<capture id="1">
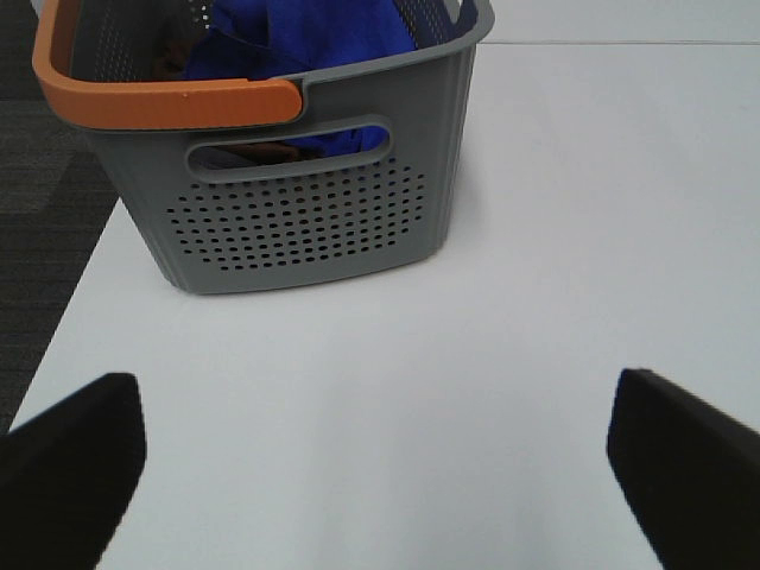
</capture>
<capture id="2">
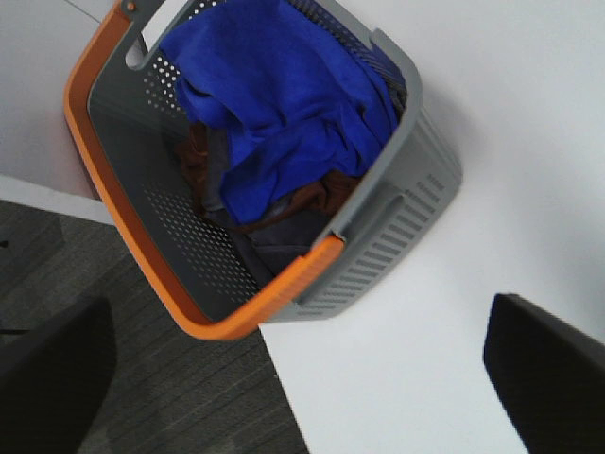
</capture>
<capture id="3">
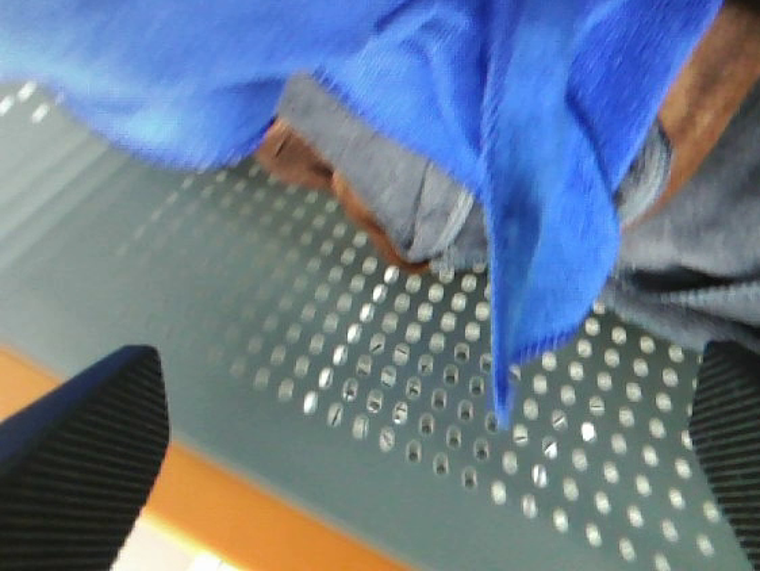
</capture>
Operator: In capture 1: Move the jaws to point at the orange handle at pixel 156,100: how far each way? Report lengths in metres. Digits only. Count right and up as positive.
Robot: -0.111, +0.041
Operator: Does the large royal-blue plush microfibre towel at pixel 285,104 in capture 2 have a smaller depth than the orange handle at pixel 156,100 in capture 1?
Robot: No
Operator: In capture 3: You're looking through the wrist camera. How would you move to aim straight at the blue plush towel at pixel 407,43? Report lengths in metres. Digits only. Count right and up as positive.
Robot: -0.005, +0.048
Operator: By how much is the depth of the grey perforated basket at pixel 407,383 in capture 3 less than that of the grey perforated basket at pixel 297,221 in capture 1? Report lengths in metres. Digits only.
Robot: 0.146
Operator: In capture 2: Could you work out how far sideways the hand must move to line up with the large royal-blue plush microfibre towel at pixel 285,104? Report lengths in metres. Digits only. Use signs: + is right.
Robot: -0.011
